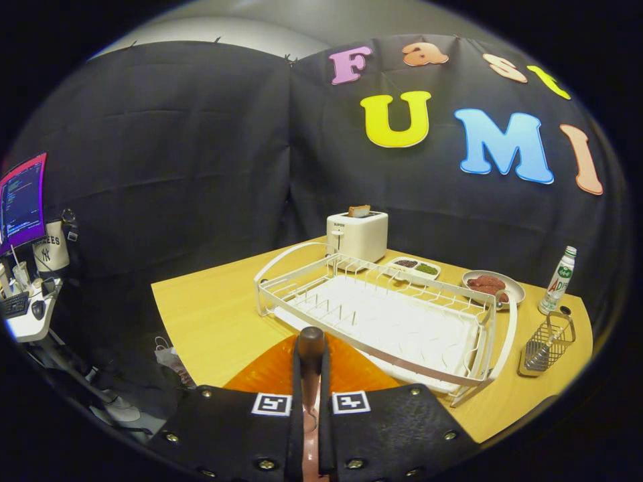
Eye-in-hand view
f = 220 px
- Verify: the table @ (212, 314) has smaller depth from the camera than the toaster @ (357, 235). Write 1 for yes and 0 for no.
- 1
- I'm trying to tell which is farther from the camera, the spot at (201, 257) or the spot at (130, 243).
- The spot at (201, 257).
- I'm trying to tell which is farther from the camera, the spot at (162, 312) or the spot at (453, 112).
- The spot at (453, 112).
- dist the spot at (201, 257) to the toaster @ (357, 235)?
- Approx. 69.0 cm.
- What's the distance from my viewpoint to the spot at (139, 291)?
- Approx. 65.7 cm.
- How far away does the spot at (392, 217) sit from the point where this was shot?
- Approx. 83.4 cm.
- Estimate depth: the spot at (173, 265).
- Approx. 76.8 cm.
